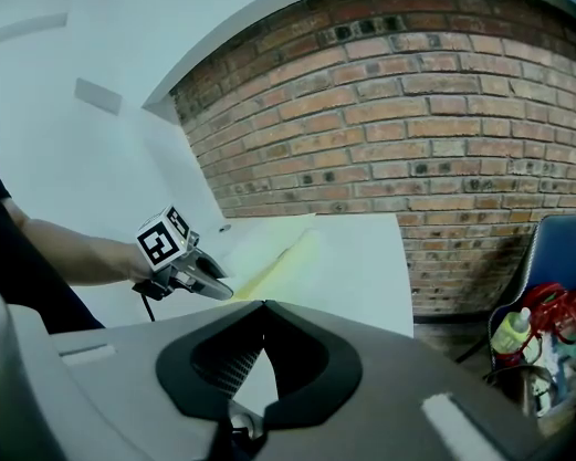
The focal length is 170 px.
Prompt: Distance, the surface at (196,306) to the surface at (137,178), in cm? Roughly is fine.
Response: Approx. 56 centimetres.

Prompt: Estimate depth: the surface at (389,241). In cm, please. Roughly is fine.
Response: Approx. 44 centimetres.

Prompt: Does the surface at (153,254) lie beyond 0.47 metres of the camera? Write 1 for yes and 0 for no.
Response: 0

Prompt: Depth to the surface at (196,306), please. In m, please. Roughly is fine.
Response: Approx. 0.43 metres.

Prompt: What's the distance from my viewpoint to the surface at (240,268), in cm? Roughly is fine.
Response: Approx. 52 centimetres.

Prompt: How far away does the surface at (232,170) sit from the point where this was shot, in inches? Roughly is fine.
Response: Approx. 26 inches.

